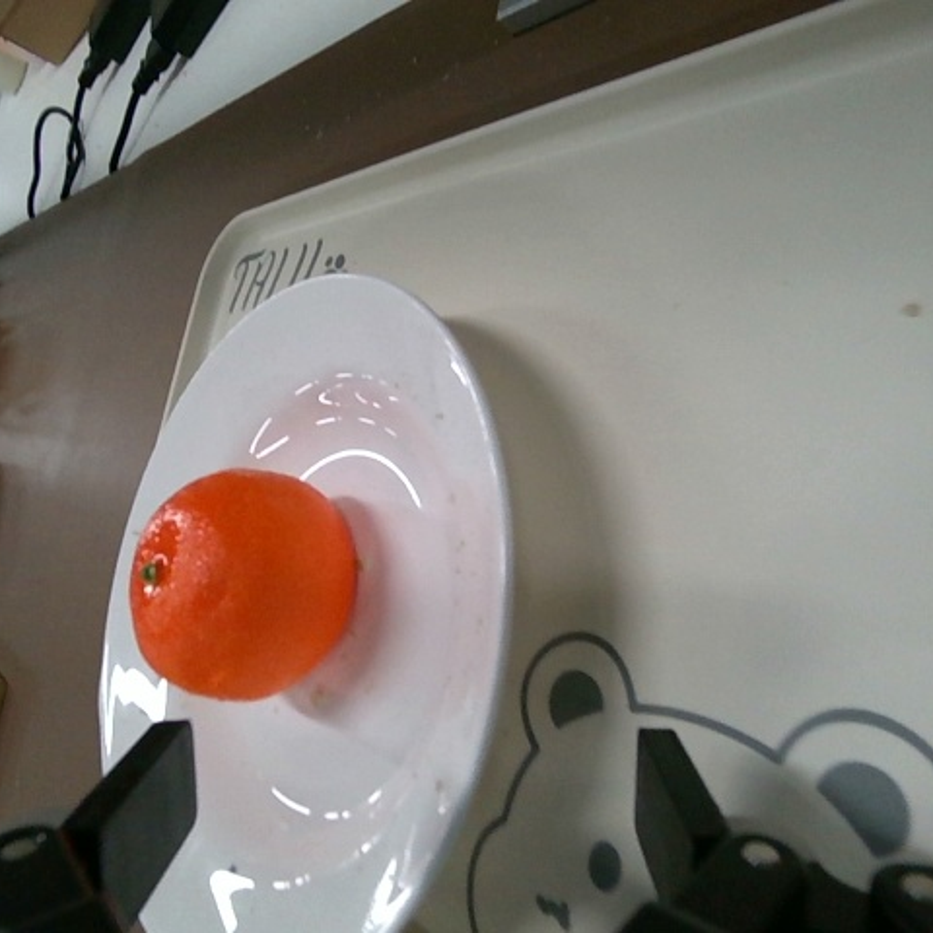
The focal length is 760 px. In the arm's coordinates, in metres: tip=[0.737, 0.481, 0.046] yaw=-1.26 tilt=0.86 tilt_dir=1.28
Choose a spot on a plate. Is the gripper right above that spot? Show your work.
Plate: pixel (407, 488)
Where the gripper would land: (461, 741)
Offset right in the picture: about -0.045 m
Offset up in the picture: about 0.076 m
Picture right, in the arm's axes = (cos(yaw), sin(yaw)) = (cos(-1.26), sin(-1.26)) = (0.306, -0.952)
Picture up, in the arm's axes = (-sin(yaw), cos(yaw)) = (0.952, 0.306)
Move = offset right * picture right + offset up * picture up = -0.045 * (0.306, -0.952) + 0.076 * (0.952, 0.306) = (0.059, 0.066) m
Target = tip + move = (0.737, 0.481) + (0.059, 0.066) = (0.796, 0.547) m
Distance to move = sqrt(0.059^2 + 0.066^2) = 0.089 m
Lined up (within 0.02 m)? 0.089 >= 0.02, so no
